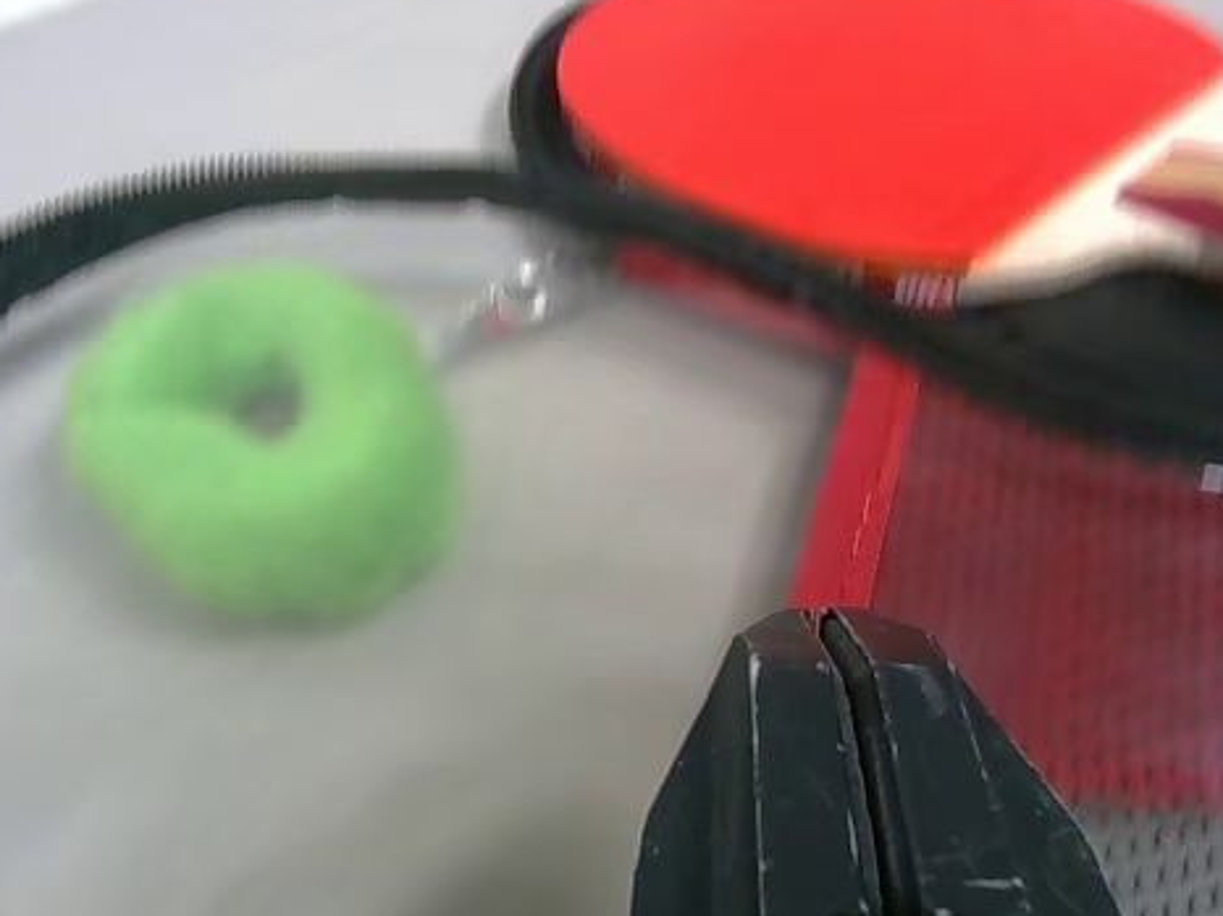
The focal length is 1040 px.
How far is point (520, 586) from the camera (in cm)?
15.8
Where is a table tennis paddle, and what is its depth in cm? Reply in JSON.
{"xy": [1066, 177], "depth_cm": 21.3}
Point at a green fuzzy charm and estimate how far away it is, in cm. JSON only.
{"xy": [255, 413], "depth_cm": 16.7}
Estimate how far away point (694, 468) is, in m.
0.18
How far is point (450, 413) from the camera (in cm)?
18.3
